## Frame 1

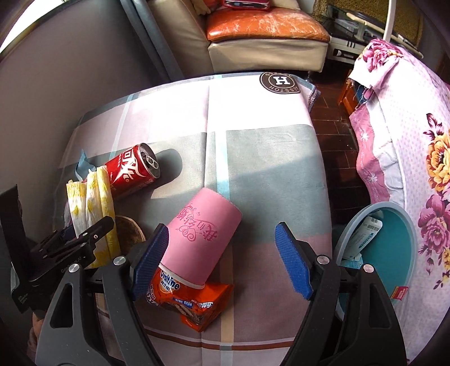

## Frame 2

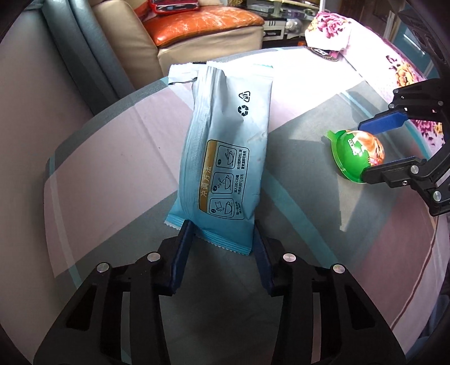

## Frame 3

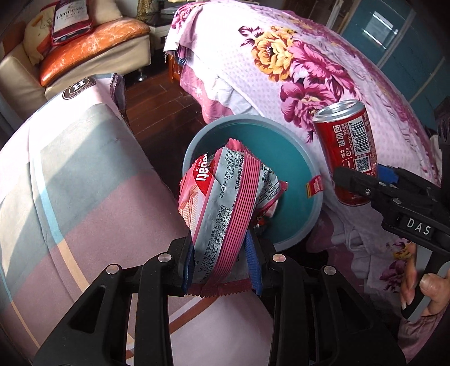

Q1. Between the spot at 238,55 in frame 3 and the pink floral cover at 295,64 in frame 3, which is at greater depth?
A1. spot at 238,55 in frame 3

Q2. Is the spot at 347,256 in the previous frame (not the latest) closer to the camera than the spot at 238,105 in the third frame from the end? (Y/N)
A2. Y.

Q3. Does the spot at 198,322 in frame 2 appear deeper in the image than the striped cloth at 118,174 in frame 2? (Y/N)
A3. N.

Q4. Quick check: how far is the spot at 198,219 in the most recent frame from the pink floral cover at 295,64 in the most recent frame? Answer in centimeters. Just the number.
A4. 34.1

